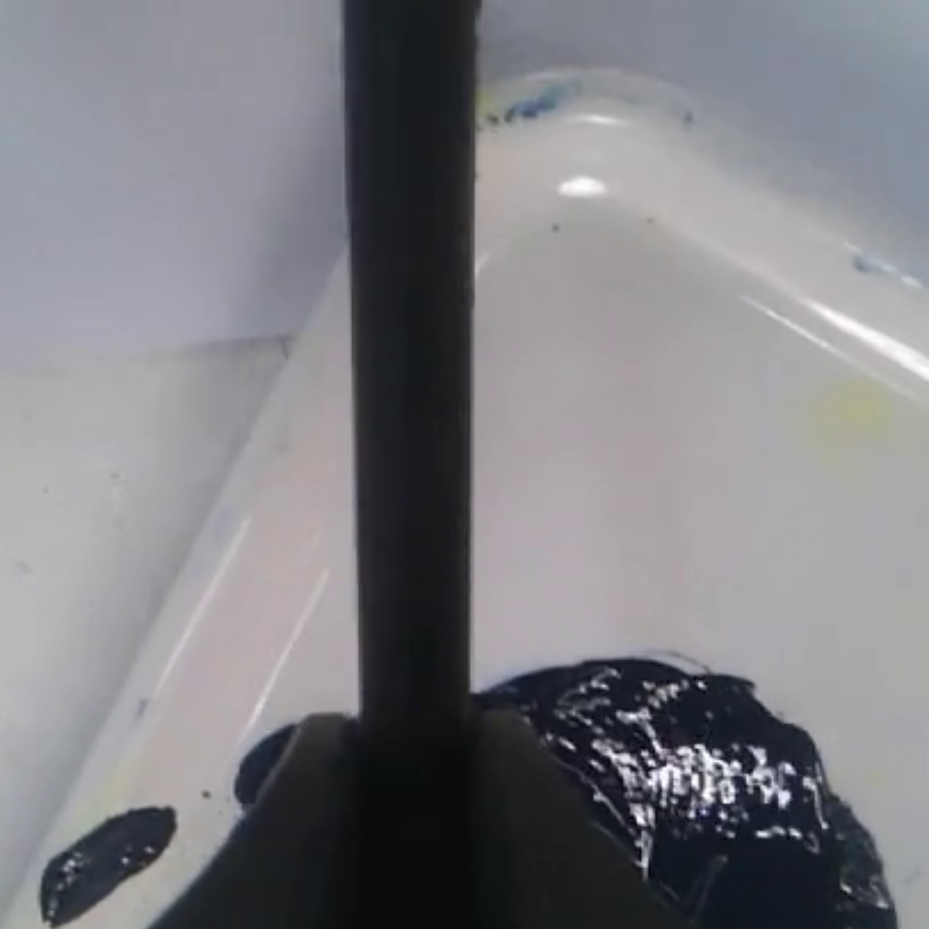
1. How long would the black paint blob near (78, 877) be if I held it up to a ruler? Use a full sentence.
Measured end to end, the black paint blob near (78, 877) is approximately 1.0 inches.
